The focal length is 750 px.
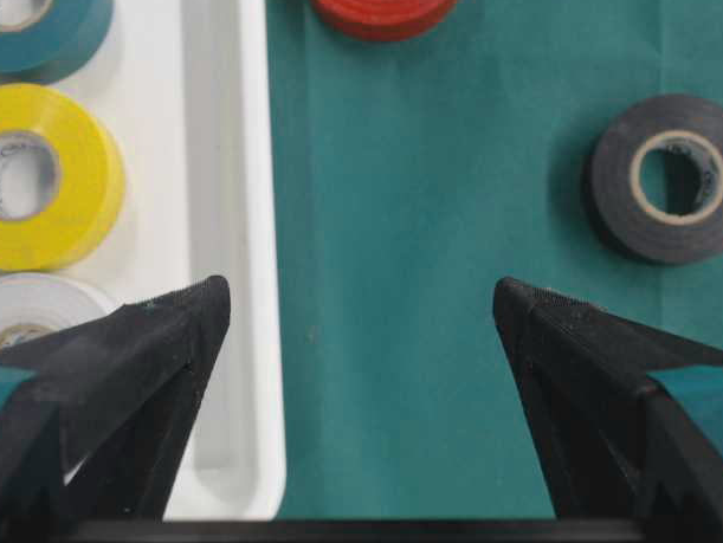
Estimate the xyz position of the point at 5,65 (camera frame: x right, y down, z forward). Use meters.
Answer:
(-0.144, -0.084, 0.301)

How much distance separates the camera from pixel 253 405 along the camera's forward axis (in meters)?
0.275

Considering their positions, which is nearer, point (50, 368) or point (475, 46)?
point (50, 368)

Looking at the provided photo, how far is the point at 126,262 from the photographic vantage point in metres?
0.314

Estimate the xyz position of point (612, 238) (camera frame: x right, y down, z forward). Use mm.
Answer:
(100, -13, 301)

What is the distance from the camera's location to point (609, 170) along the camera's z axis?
0.295m

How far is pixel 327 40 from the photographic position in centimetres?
32.1

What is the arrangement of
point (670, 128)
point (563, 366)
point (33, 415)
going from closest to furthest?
point (33, 415), point (563, 366), point (670, 128)

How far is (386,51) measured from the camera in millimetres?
320

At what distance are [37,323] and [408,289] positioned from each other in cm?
14.8

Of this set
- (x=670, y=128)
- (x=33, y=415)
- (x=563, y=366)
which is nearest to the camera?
(x=33, y=415)

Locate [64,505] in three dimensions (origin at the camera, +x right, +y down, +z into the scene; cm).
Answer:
(-3.9, 3.0, 9.7)

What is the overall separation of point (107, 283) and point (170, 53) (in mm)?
102

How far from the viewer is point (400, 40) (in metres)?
0.320

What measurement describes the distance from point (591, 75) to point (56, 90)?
0.228m

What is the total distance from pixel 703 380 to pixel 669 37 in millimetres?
262

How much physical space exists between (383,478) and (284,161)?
13.7 centimetres

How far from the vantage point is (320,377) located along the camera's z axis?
12.19 inches

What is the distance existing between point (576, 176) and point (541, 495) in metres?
0.131

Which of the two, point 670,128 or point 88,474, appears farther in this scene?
point 670,128

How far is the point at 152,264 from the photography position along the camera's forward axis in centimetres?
31.4

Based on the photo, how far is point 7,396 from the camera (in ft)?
0.312
